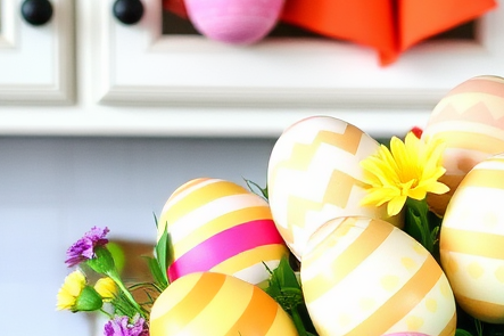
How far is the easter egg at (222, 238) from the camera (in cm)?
70.2
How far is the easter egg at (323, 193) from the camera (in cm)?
68.7
